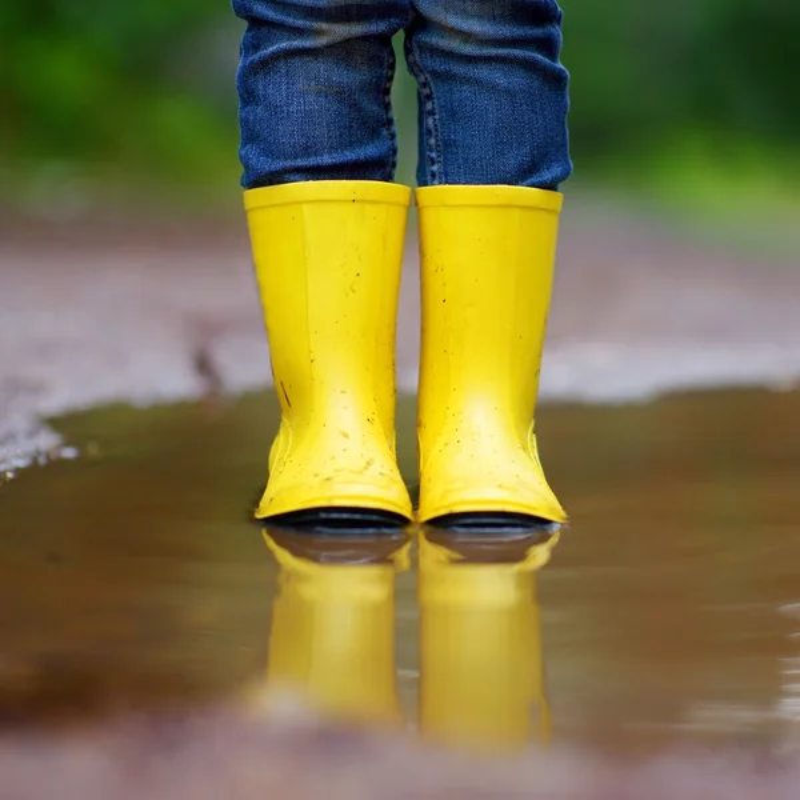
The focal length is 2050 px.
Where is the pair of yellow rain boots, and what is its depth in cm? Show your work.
Location: (358, 336)
Edge pixels: (384, 184), (424, 520)
Size in the image = √((424 − 384)² + (520 − 184)²) = 338 px
Actual size ≈ 20.4 cm
Depth = focal length × actual size ÷ size in the image = 2050 × 20.4 ÷ 338 = 123.7 cm
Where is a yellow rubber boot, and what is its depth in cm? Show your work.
Location: (332, 342)
Edge pixels: (327, 182), (338, 507)
Size in the image = √((338 − 327)² + (507 − 182)²) = 325 px
Actual size ≈ 19.6 cm
Depth = focal length × actual size ÷ size in the image = 2050 × 19.6 ÷ 325 = 123.6 cm
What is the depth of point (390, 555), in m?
1.14
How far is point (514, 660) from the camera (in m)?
0.99
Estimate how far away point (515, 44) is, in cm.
122.2
